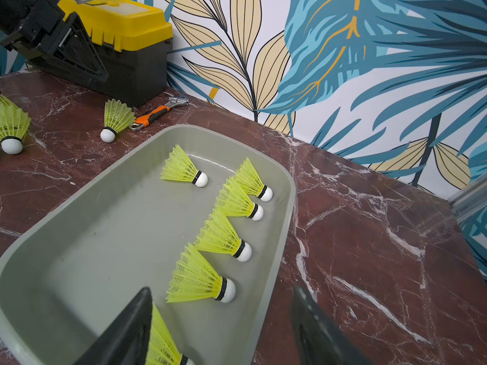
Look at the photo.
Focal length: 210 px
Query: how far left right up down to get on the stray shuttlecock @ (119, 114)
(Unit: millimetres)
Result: left: 215, up: 10
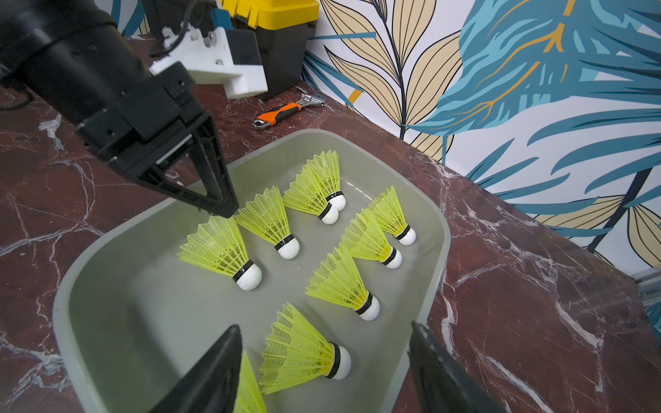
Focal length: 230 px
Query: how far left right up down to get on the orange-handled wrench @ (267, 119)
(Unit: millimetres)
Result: left: 112, up: 25
